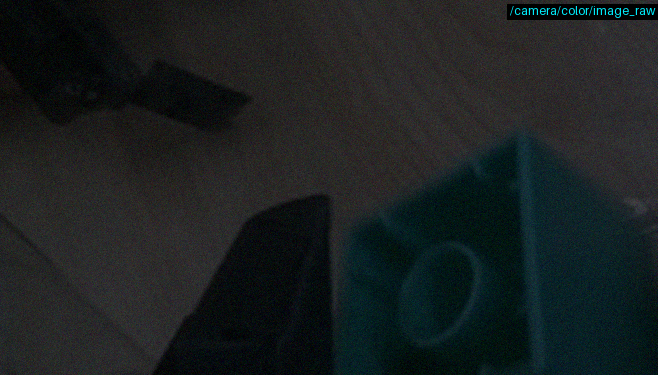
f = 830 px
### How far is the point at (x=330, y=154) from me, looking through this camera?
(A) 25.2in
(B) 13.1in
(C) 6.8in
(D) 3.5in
B

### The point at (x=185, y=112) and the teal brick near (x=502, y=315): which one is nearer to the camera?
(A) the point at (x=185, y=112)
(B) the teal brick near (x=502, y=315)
B

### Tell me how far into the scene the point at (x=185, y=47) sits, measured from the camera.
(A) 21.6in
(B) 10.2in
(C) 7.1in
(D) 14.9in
D

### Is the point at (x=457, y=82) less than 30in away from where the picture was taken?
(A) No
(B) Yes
B

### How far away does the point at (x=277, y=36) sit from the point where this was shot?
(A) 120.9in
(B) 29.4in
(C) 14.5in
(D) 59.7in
C

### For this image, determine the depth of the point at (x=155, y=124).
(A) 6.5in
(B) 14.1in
B

